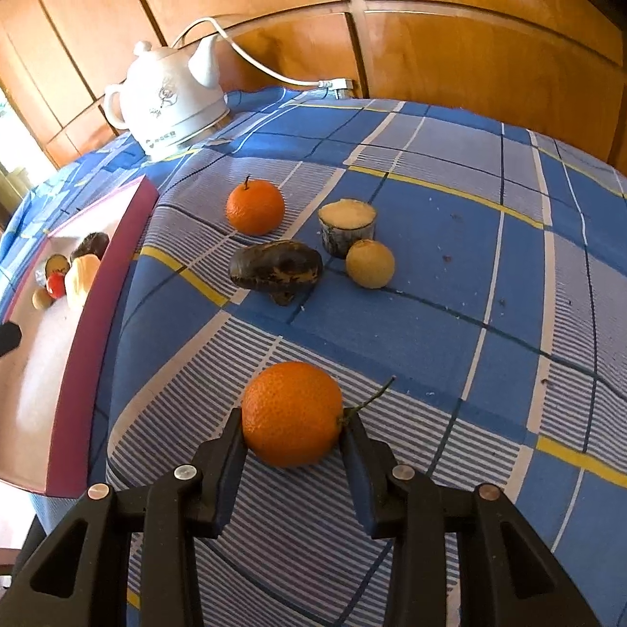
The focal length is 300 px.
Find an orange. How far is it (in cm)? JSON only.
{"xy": [293, 410], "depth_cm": 9.7}
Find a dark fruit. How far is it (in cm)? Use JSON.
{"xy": [275, 271], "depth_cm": 13.3}
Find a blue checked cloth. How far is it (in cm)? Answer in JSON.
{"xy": [493, 313], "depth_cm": 13.2}
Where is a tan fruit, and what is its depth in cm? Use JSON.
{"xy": [370, 265], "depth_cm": 14.2}
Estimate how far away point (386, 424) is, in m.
0.12
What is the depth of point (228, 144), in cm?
28.7
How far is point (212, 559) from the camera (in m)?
0.10
